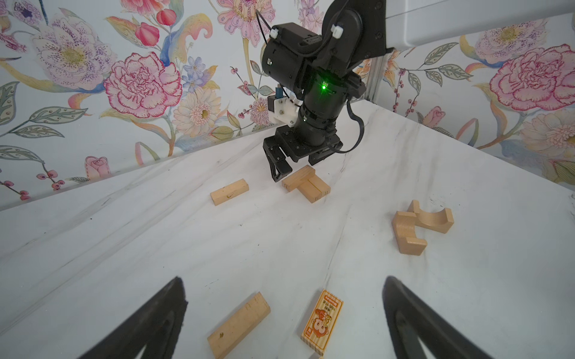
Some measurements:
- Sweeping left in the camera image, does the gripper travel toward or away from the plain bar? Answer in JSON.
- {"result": "toward"}
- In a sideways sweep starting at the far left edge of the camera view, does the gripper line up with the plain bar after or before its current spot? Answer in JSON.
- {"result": "before"}
